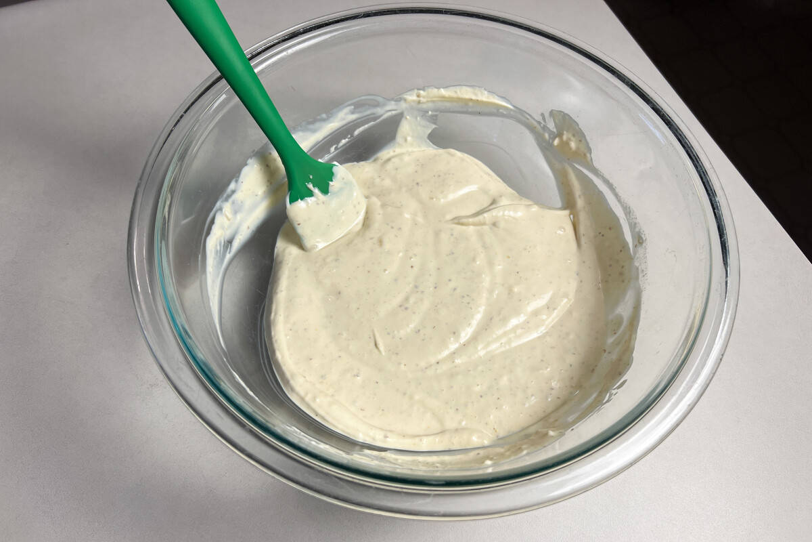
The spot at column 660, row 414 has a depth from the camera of 346mm.
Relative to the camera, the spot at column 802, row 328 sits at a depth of 422mm.
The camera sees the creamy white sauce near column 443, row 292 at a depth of 403mm.
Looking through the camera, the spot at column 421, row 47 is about 429mm away.
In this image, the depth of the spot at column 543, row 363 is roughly 388mm.
